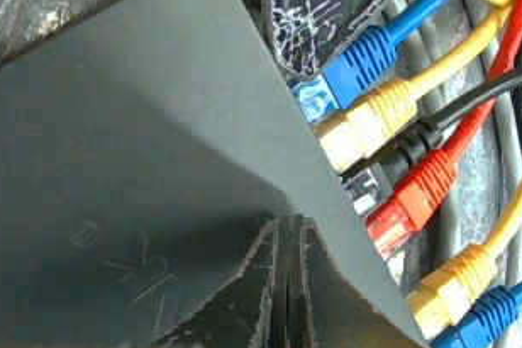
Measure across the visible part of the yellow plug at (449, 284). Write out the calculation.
Physical size ~ 1.4 cm
Endpoints: (437, 268), (468, 309)
Size in pixels = sqrt((468 - 437)**2 + (309 - 268)**2) = 51 px
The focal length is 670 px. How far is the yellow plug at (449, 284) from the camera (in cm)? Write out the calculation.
Distance = focal length * physical size / size in pixels = 670 * 1.4 / 51 = 18.4 cm
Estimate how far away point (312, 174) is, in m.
0.154
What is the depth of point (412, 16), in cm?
17.5
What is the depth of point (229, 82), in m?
0.143
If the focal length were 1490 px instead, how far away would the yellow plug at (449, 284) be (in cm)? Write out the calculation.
Distance = focal length * physical size / size in pixels = 1490 * 1.4 / 51 = 40.9 cm
